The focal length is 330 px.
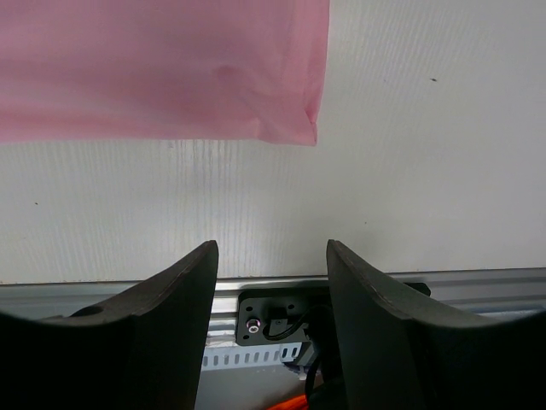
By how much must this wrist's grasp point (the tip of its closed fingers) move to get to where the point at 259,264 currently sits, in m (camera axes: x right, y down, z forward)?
(-0.009, 0.034, 0.146)

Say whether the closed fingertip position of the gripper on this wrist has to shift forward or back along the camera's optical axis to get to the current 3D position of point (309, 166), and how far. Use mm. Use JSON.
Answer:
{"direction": "forward", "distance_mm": 105}

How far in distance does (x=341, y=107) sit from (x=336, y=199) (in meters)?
0.075

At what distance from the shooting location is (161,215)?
0.255 m

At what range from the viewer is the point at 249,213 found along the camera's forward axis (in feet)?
0.876

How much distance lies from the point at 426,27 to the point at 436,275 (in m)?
0.239

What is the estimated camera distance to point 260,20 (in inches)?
7.79

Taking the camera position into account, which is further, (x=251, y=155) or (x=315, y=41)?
(x=251, y=155)

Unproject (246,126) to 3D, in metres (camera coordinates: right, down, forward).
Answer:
(-0.017, -0.054, 0.229)

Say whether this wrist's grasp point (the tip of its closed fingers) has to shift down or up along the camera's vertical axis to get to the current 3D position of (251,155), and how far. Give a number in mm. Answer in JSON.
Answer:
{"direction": "up", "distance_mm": 53}

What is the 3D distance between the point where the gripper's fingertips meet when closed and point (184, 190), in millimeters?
120

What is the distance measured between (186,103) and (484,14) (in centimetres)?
20.4

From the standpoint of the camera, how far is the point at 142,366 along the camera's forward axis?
0.070 m

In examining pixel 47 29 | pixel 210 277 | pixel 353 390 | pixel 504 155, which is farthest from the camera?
pixel 504 155

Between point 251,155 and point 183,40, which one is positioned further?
point 251,155

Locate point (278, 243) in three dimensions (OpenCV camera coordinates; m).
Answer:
(0.006, 0.032, 0.287)

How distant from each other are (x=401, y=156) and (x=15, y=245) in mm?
299

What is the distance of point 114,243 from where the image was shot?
25.9 centimetres

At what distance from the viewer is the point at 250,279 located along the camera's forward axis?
0.304 m

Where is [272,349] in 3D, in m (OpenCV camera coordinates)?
(0.001, 0.155, 0.358)

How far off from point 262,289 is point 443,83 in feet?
0.736

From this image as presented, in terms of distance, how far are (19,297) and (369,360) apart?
29.5 cm

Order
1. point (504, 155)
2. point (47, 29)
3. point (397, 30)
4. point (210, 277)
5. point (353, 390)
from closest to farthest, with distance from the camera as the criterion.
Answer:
point (353, 390)
point (210, 277)
point (47, 29)
point (397, 30)
point (504, 155)

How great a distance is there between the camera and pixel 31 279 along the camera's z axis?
26.2cm

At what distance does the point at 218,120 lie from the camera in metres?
0.224

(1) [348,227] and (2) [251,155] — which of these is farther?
(1) [348,227]

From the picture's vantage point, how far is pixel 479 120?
26.0cm
